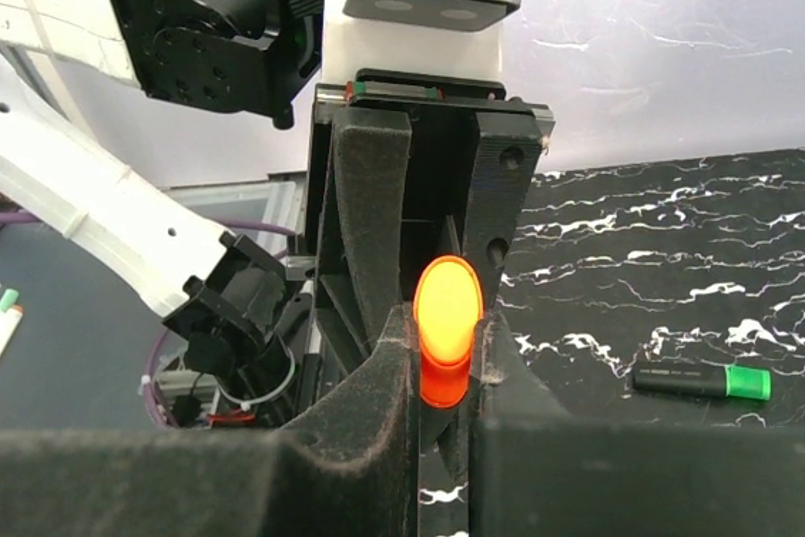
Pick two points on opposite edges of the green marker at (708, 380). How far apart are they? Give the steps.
Physical size ~ 10.6 cm
Opposite edges: (632, 376), (770, 384)
Apparent size = sqrt((770 - 632)**2 + (384 - 376)**2) = 138 px
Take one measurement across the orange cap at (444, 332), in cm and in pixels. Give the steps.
Physical size ~ 1.1 cm
Opposite edges: (419, 332), (473, 332)
Apparent size = 473 - 419 = 54 px
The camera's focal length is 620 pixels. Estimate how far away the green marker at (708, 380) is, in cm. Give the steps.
Distance from the camera = focal length * physical size / apparent size = 620 * 10.6 / 138 = 47.6 cm
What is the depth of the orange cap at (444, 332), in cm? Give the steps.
Distance from the camera = focal length * physical size / apparent size = 620 * 1.1 / 54 = 12.6 cm
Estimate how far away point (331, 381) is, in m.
0.541
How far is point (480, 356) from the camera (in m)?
0.109
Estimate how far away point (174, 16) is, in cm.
24.5
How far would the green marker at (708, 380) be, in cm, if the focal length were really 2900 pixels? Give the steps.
Distance from the camera = focal length * physical size / apparent size = 2900 * 10.6 / 138 = 222.8 cm
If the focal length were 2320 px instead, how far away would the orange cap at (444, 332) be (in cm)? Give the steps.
Distance from the camera = focal length * physical size / apparent size = 2320 * 1.1 / 54 = 47.3 cm
